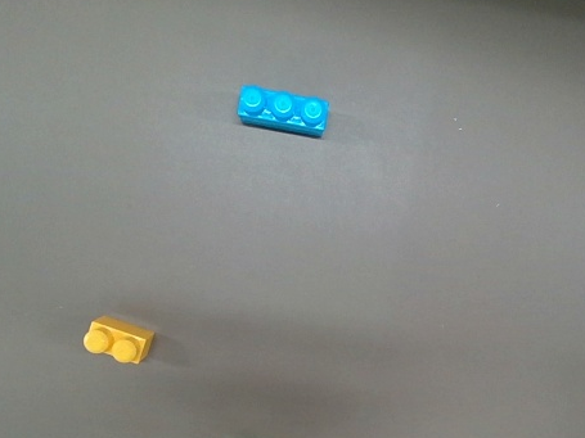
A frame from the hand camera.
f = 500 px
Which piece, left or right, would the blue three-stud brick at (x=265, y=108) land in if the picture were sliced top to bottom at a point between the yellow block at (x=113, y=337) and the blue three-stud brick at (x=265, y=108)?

Right.

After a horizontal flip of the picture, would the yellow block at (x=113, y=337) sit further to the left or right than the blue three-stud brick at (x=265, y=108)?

Right.

